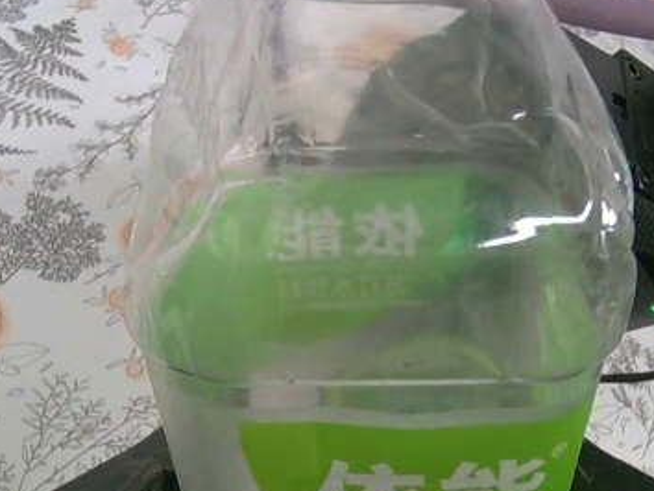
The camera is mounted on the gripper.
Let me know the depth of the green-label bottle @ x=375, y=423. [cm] approx. 7.4 cm
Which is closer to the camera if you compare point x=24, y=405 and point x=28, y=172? point x=24, y=405
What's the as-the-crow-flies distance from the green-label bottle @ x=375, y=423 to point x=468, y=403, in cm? approx. 1.0 cm
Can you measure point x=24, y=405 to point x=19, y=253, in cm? approx. 8.6 cm
